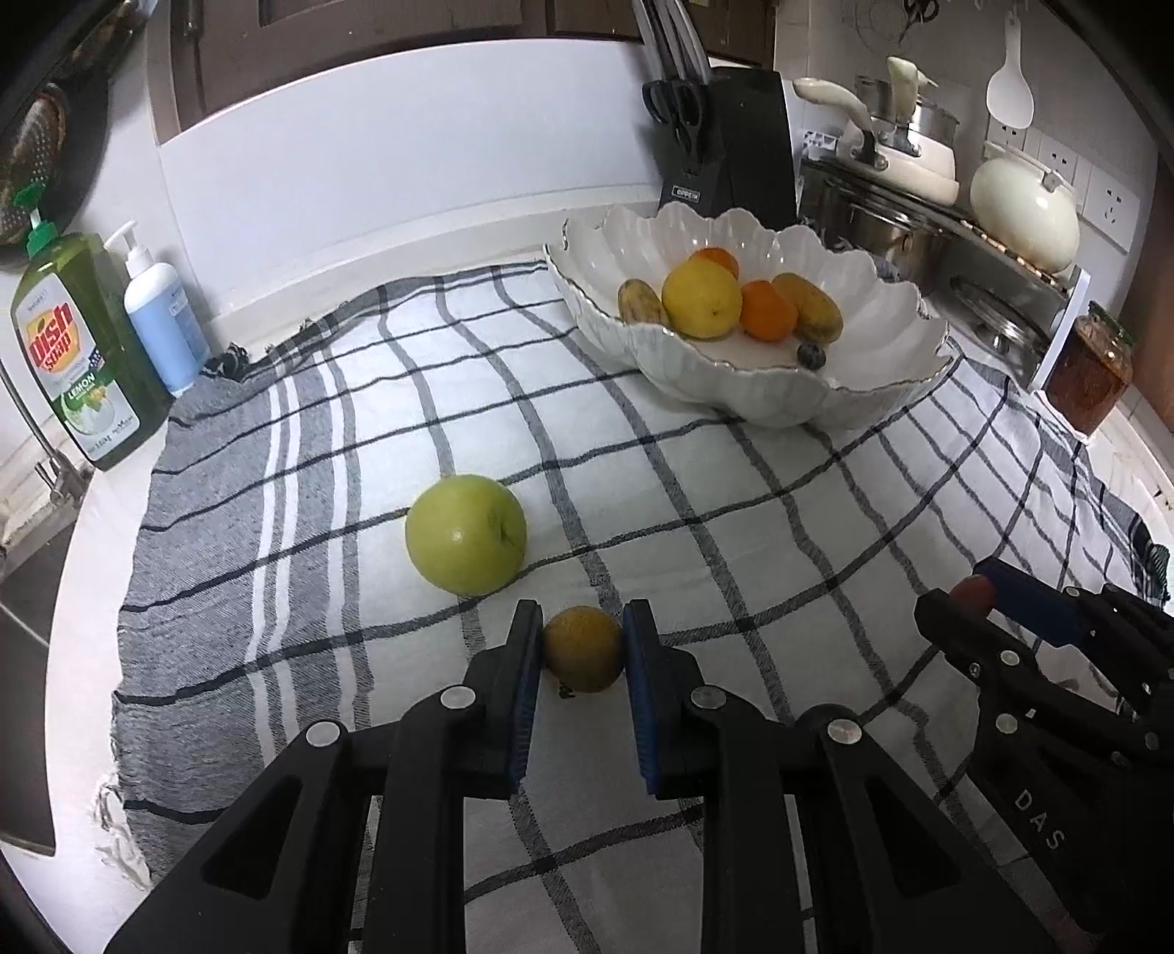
Query: If depth keying removed only the more distant of the small round yellow-brown fruit at (x=580, y=641) and the green apple at (x=467, y=525), would the green apple at (x=467, y=525) disappear from the picture?
A) yes
B) no
Result: A)
Query: If the robot grabbed at the view's centre and missed the checked cloth at (x=784, y=555), on which side of the checked cloth at (x=784, y=555) did that attempt land, left or right?
A) right
B) left
Result: B)
Query: If this photo were cut into a left photo and a right photo, which one, left or right, would the checked cloth at (x=784, y=555) mostly be missing from?
A) left
B) right
Result: A)
